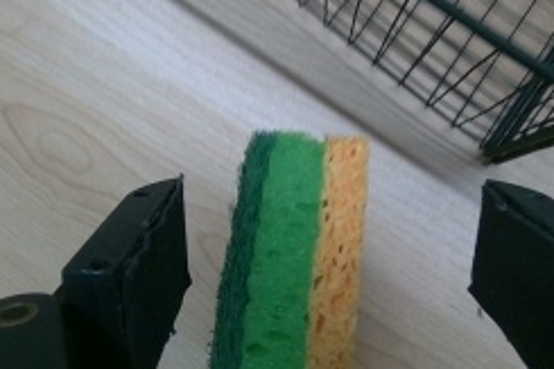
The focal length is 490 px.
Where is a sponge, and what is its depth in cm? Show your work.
Location: (288, 299)
Edges: (221, 290), (356, 300)
Size in pixels = sqrt((356 - 221)^2 + (300 - 290)^2) = 135 px
Physical size: about 2.6 cm
Distance from the camera = focal length * physical size / size in pixels = 490 * 2.6 / 135 = 9.4 cm
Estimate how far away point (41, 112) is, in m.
0.202
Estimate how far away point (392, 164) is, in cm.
19.6
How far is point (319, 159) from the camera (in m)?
0.100
